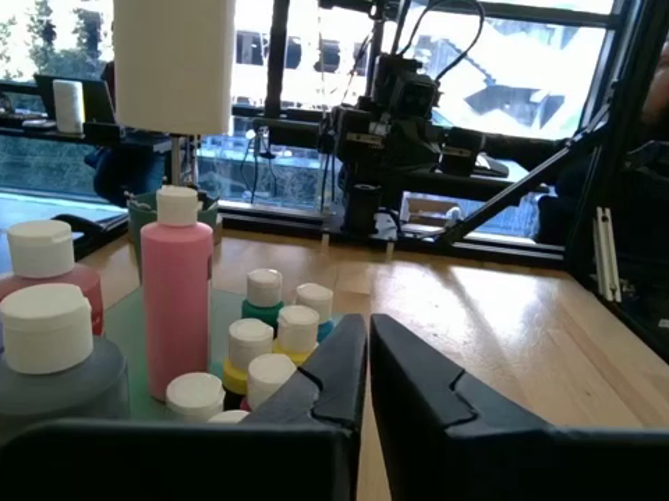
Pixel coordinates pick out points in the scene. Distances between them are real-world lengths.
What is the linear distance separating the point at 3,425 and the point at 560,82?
3.803 meters

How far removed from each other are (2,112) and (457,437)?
2.745 m

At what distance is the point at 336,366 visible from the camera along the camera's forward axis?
7.6cm

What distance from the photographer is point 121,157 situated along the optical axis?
2.145 meters

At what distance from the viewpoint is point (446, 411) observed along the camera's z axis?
62 mm

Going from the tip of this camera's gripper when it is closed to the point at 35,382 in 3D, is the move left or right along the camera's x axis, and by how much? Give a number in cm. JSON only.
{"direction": "left", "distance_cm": 10.7}

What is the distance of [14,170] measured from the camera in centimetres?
345.2

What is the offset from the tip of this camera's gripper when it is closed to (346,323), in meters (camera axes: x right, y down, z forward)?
(-0.004, -0.004, -0.011)

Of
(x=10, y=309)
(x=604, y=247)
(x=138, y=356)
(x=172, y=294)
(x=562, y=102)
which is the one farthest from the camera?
(x=562, y=102)

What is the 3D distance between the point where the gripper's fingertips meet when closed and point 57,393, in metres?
0.111

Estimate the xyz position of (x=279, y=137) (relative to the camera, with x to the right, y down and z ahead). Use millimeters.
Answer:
(-150, -307, 1222)

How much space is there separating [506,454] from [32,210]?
3.917 m

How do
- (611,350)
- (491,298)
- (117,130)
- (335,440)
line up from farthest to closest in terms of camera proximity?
(117,130) → (491,298) → (611,350) → (335,440)

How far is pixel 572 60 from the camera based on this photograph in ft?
10.566

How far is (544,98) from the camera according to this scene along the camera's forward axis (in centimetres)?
333.1

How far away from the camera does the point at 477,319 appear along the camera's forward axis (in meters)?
0.550

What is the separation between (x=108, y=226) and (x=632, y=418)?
671mm

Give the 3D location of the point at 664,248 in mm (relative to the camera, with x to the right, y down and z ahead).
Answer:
(564, -3, 782)

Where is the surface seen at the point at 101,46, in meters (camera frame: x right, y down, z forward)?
(-1.616, -1.412, 3.064)

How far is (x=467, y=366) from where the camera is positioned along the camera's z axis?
17.53 inches

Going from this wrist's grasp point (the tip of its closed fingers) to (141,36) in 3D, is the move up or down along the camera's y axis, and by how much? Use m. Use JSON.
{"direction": "up", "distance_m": 0.286}

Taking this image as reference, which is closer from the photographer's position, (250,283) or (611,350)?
(250,283)

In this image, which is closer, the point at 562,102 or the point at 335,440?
the point at 335,440

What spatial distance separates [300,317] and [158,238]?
0.109 m

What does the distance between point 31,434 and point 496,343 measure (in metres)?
0.513

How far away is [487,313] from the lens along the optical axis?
56.6 centimetres

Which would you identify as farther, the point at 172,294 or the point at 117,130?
the point at 117,130
